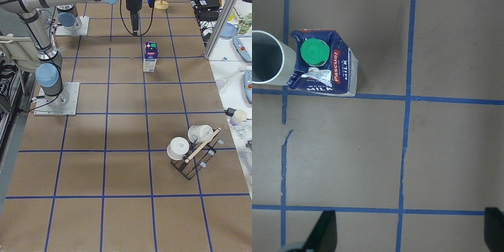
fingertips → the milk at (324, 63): 21.5cm
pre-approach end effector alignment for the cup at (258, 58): left 26.0cm and up 15.1cm
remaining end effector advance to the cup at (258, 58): 31.3cm
